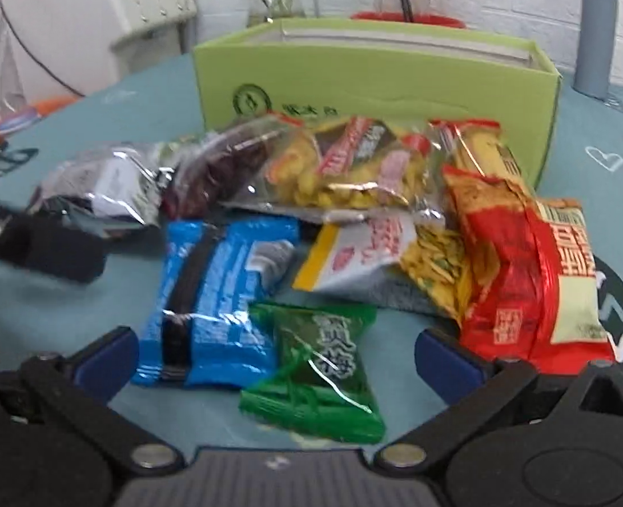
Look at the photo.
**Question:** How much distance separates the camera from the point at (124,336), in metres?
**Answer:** 0.111m

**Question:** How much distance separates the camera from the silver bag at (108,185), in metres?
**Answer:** 0.221m

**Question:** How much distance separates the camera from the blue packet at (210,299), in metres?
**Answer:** 0.179m

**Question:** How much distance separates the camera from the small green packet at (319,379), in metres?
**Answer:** 0.148m

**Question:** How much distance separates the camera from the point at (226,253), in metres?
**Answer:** 0.202m

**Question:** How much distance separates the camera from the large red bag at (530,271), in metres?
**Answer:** 0.162m

